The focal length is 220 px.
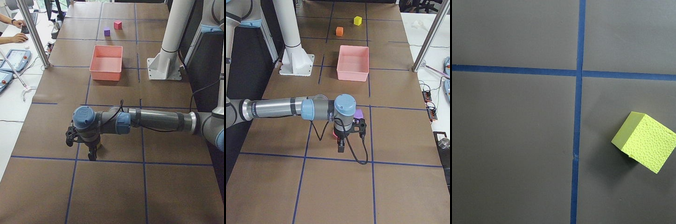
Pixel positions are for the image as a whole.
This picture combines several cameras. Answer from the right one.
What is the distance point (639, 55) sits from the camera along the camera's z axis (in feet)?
1.13

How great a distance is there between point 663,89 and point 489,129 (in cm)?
28.5

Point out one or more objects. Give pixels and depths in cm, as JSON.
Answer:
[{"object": "yellow-green block", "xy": [646, 141], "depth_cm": 29.0}]

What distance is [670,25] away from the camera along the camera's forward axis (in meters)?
0.34

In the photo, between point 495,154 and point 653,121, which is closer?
point 653,121

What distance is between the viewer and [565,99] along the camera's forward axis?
34.5 cm

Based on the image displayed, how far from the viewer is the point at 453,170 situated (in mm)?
346

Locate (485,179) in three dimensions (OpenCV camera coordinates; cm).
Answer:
(-12.6, 10.7, 34.8)

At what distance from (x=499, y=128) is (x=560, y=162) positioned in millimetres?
112

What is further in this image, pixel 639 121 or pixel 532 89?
pixel 532 89

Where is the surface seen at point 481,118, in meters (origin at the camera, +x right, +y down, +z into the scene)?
(-0.130, 0.010, 0.343)

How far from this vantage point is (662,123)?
0.35 metres

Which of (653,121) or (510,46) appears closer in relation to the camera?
(653,121)

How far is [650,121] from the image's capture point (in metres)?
0.29

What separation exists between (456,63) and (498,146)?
0.14 meters

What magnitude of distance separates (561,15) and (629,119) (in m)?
0.19

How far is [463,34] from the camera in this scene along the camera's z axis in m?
0.34

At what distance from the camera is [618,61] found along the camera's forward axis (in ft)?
1.13
